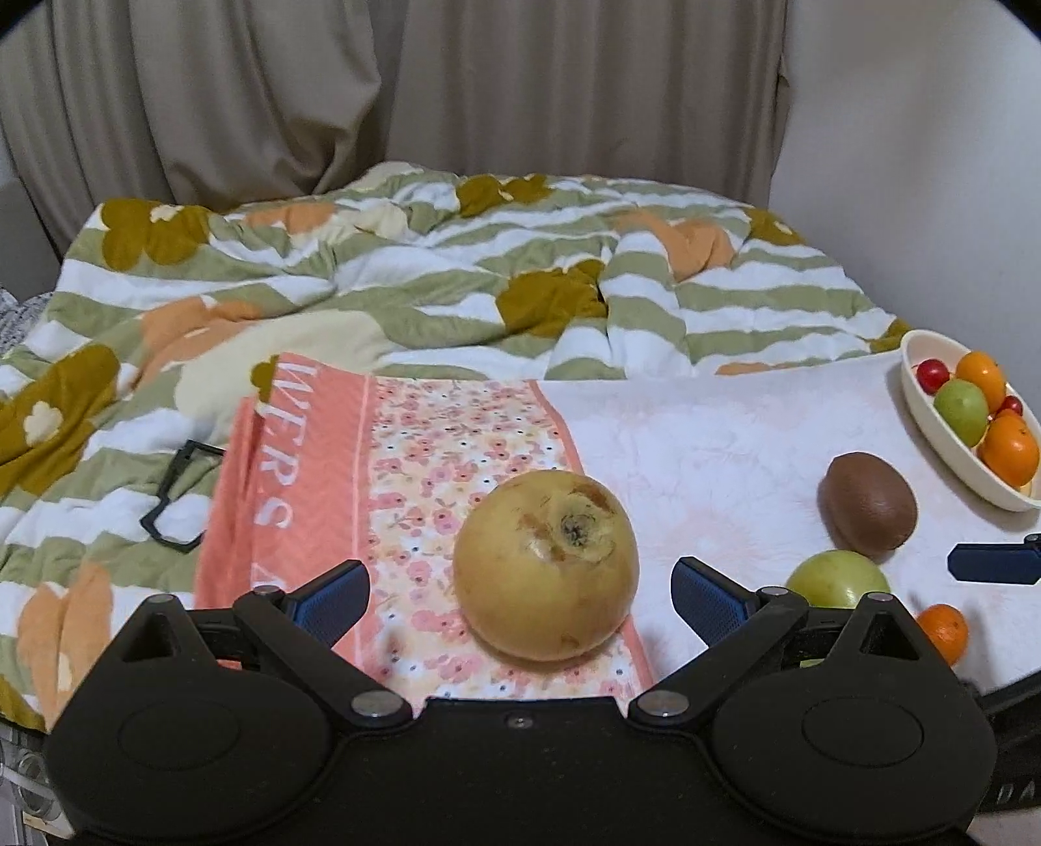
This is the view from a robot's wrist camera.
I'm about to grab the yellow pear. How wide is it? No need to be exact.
roughly 7 centimetres
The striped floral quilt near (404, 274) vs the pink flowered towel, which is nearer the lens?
The pink flowered towel is nearer the lens.
